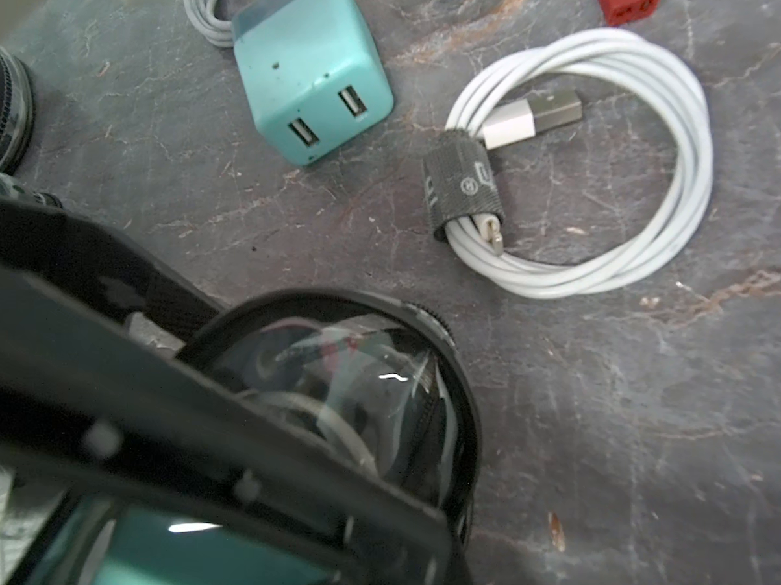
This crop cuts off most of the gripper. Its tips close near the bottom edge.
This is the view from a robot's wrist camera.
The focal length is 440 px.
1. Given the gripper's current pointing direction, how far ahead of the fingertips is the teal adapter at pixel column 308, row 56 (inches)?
3.2 inches or so.
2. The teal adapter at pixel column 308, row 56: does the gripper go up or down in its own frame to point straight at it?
The gripper should go up.
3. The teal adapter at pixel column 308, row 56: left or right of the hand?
Should be left.
